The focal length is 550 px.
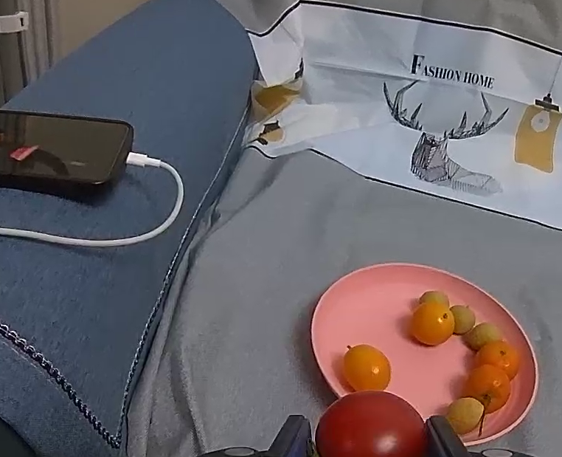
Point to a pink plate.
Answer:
(363, 297)

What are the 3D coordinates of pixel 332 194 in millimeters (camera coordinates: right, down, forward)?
(58, -39, 627)

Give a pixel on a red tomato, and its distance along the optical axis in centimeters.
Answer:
(369, 443), 12.8 centimeters

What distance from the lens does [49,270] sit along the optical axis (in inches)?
11.70

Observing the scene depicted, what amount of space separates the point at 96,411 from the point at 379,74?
62.0 centimetres

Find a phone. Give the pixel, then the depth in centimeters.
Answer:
[16,156], 33.6 centimeters

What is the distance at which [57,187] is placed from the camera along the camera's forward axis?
33.0 cm

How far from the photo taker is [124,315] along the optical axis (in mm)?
354

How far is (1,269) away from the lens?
0.280 m

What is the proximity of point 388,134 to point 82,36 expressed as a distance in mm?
696

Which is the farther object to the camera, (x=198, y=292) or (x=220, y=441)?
(x=198, y=292)

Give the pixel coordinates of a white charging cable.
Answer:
[93, 243]

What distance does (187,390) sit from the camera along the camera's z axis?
0.375m

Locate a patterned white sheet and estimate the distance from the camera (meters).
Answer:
(533, 133), 0.745 meters

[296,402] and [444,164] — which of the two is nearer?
[296,402]

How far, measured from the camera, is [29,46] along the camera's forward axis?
3.046ft

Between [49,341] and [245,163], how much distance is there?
41.5 centimetres

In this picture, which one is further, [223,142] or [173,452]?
[223,142]

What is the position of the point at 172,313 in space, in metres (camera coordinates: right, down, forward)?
(-0.090, 0.067, 0.440)

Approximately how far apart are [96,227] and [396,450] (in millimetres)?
260

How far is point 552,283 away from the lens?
55.3 cm

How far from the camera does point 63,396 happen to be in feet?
0.890
